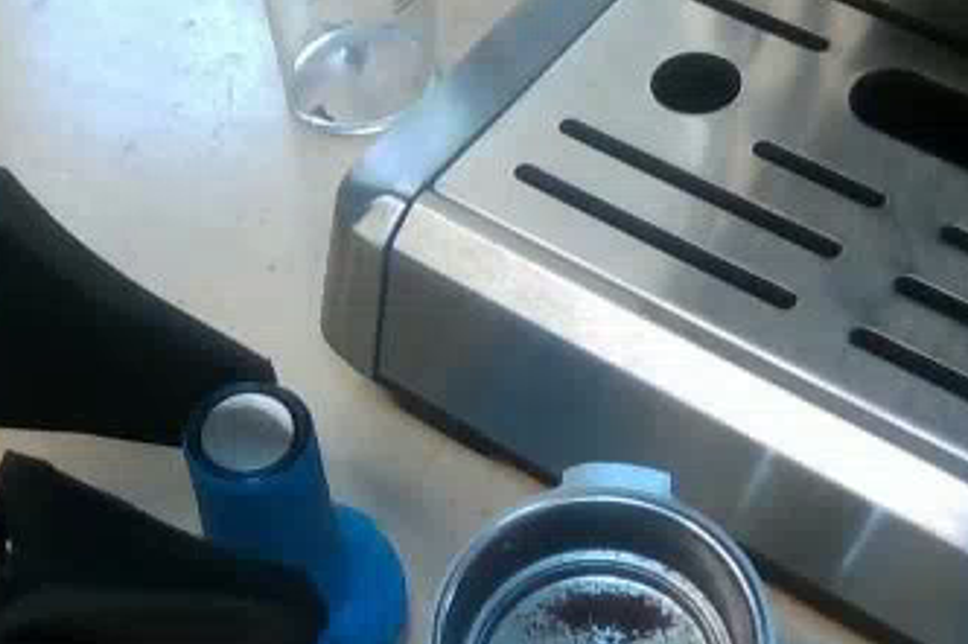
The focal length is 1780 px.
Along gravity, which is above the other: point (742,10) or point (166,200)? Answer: Point (742,10).
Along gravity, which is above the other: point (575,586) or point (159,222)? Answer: Point (575,586).
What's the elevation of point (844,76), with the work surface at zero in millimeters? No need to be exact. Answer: Around 56 millimetres.
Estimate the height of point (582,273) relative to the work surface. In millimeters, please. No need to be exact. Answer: Around 57 millimetres.
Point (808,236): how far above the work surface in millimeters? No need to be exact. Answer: Around 54 millimetres.
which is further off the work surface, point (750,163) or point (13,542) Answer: Point (13,542).
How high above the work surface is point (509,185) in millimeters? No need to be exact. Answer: Around 57 millimetres.
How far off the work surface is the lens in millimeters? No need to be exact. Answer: Around 334 millimetres.
